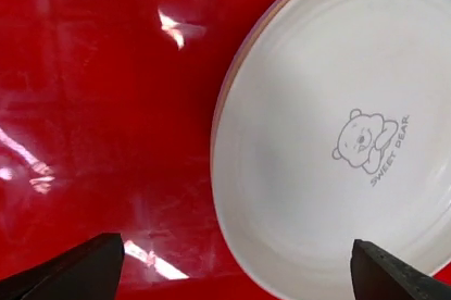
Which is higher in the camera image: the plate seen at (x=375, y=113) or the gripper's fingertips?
the plate seen at (x=375, y=113)
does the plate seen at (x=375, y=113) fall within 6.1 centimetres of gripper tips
no
